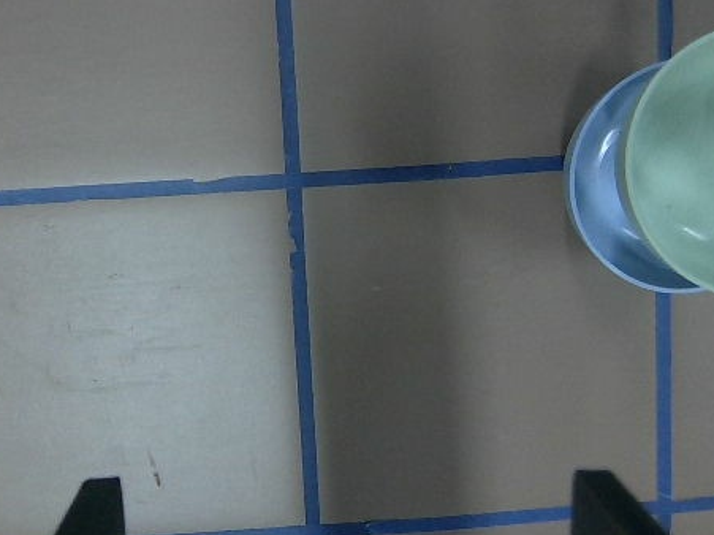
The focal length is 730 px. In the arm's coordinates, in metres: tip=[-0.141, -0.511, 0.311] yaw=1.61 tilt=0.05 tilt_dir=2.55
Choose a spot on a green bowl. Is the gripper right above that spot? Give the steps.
Green bowl: pixel (705, 144)
Where the gripper would land: (294, 279)
Offset right in the image ≈ 0.257 m
Offset up in the image ≈ 0.082 m
Image right, in the arm's axes = (cos(yaw), sin(yaw)) = (cos(1.61), sin(1.61)) = (-0.039, 0.999)
Image up, in the arm's axes = (-sin(yaw), cos(yaw)) = (-0.999, -0.039)
Move = offset right * image right + offset up * image up = 0.257 * (-0.039, 0.999) + 0.082 * (-0.999, -0.039) = (-0.092, 0.254) m
Target = tip + move = (-0.141, -0.511) + (-0.092, 0.254) = (-0.233, -0.257) m
Distance to move = sqrt((-0.092)^2 + 0.254^2) = 0.270 m
Lined up (within 0.02 m)? 0.270 >= 0.02, so no
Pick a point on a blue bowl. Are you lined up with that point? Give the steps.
Blue bowl: pixel (600, 216)
Where the gripper would land: (294, 279)
Offset right in the image ≈ 0.186 m
Offset up in the image ≈ 0.040 m
Image right, in the arm's axes = (cos(yaw), sin(yaw)) = (cos(1.61), sin(1.61)) = (-0.039, 0.999)
Image up, in the arm's axes = (-sin(yaw), cos(yaw)) = (-0.999, -0.039)
Move = offset right * image right + offset up * image up = 0.186 * (-0.039, 0.999) + 0.040 * (-0.999, -0.039) = (-0.047, 0.184) m
Target = tip + move = (-0.141, -0.511) + (-0.047, 0.184) = (-0.188, -0.327) m
Distance to move = sqrt((-0.047)^2 + 0.184^2) = 0.190 m
Lined up (within 0.02 m)? 0.190 >= 0.02, so no
